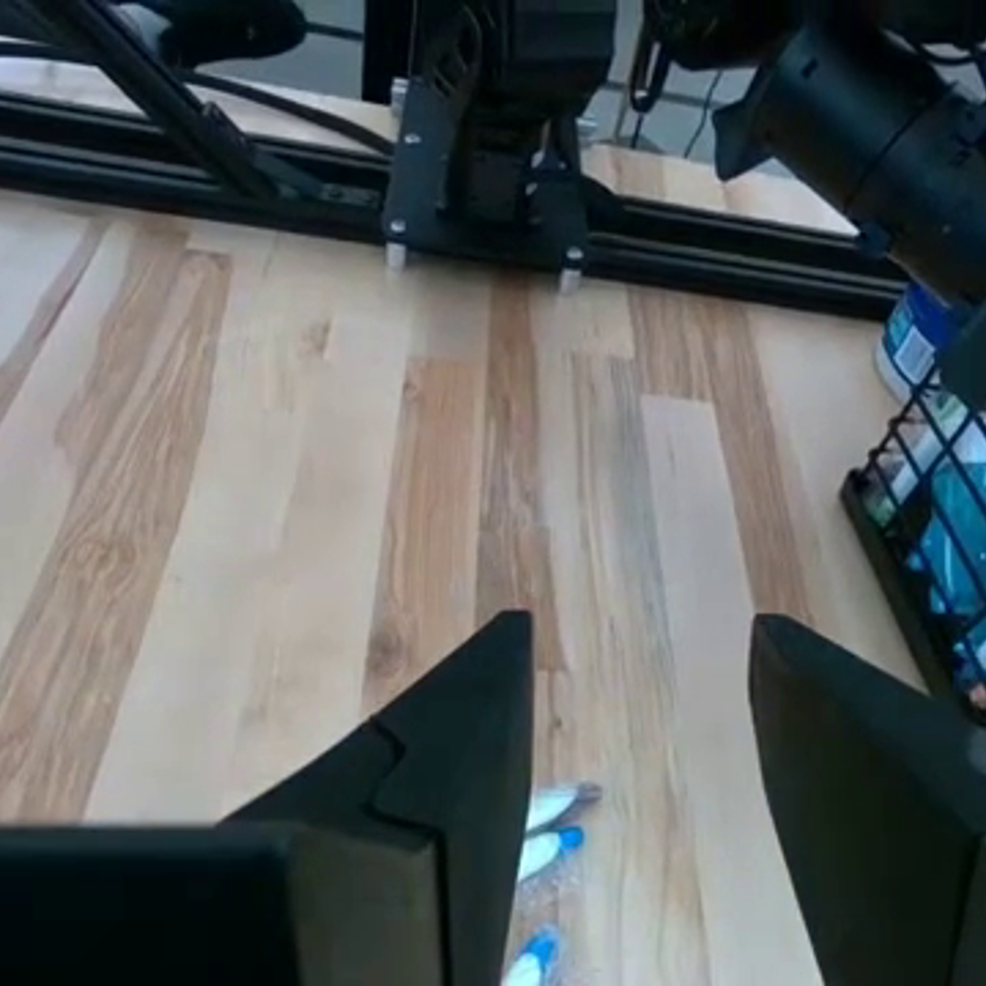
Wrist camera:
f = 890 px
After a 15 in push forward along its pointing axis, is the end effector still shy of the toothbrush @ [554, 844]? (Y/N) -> N
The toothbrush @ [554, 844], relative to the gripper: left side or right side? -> left
